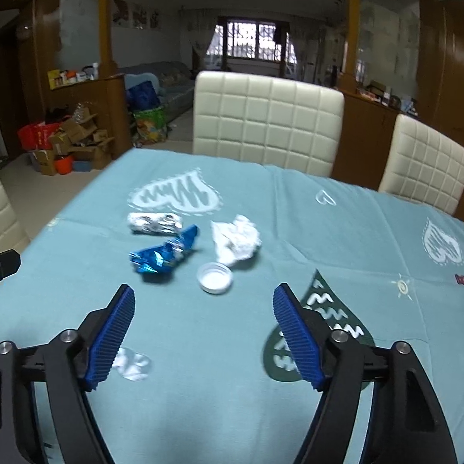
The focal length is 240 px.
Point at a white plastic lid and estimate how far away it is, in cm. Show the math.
Pixel: (213, 276)
Endpoints: (197, 278), (232, 278)
Apparent size = 232 − 197 = 35 px
Physical size ≈ 4.3 cm
Distance = focal length × physical size ÷ apparent size = 240 × 4.3 ÷ 35 = 29.5 cm
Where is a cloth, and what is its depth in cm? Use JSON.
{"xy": [220, 407], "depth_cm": 18.0}
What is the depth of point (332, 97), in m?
0.47
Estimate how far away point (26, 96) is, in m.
1.79
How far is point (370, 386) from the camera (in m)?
0.17
